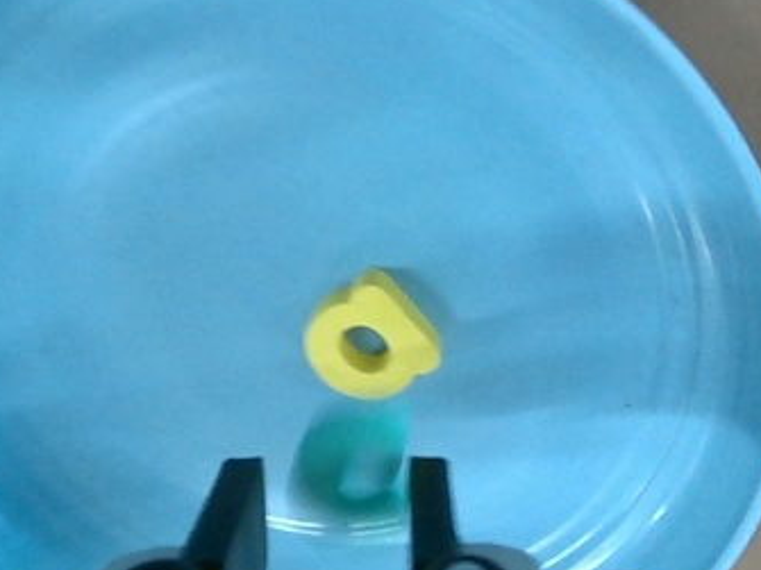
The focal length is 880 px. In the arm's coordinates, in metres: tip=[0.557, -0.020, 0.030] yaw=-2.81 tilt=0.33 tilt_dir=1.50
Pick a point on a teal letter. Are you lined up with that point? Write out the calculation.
Teal letter: at (350, 462)
Spot straight below the gripper: (365, 396)
Offset right in the image: about -0.003 m
Offset up in the image: about -0.019 m
Image right, in the arm's axes = (cos(yaw), sin(yaw)) = (cos(-2.81), sin(-2.81)) = (-0.946, -0.326)
Image up, in the arm's axes = (-sin(yaw), cos(yaw)) = (0.326, -0.946)
Move = offset right * image right + offset up * image up = -0.003 * (-0.946, -0.326) + (-0.019) * (0.326, -0.946) = (-0.003, 0.019) m
Goal = tip + move = (0.557, -0.020) + (-0.003, 0.019) = (0.554, -0.001) m
Length of the move = sqrt((-0.003)^2 + 0.019^2) = 0.019 m
Lined up (within 0.02 m)? 0.019 < 0.02, so yes
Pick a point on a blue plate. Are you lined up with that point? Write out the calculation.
Blue plate: at (1, 194)
Spot straight below the gripper: (365, 396)
Offset right in the image: about -0.076 m
Offset up in the image: about 0.047 m
Image right, in the arm's axes = (cos(yaw), sin(yaw)) = (cos(-2.81), sin(-2.81)) = (-0.946, -0.326)
Image up, in the arm's axes = (-sin(yaw), cos(yaw)) = (0.326, -0.946)
Move = offset right * image right + offset up * image up = -0.076 * (-0.946, -0.326) + 0.047 * (0.326, -0.946) = (0.087, -0.020) m
Goal = tip + move = (0.557, -0.020) + (0.087, -0.020) = (0.644, -0.040) m
Length of the move = sqrt(0.087^2 + (-0.020)^2) = 0.089 m
Lined up (within 0.02 m)? 0.089 >= 0.02, so no
